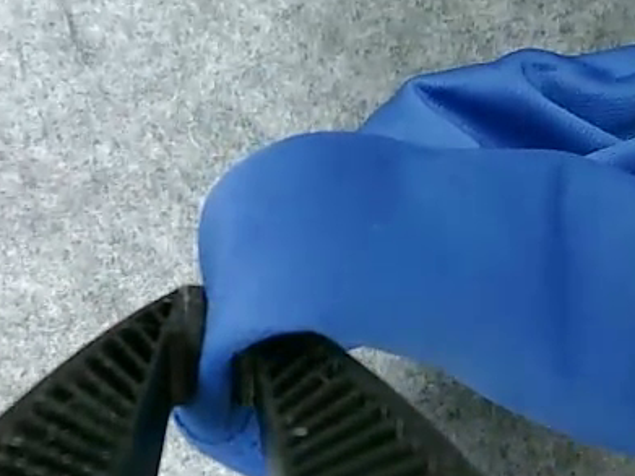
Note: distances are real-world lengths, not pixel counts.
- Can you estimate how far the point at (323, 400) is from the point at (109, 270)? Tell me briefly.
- Straight line: 4.8 inches.
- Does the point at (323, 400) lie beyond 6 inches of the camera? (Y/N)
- N
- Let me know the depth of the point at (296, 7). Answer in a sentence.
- The depth is 7.8 inches.
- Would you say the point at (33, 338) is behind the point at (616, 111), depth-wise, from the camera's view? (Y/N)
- Y
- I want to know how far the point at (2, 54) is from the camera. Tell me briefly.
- Close to 7.8 inches.
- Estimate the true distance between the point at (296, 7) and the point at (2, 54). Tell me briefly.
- ~3.3 inches
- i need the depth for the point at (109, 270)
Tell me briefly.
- Roughly 8.2 inches.
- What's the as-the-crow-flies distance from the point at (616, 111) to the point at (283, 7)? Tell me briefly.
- About 3.4 inches.
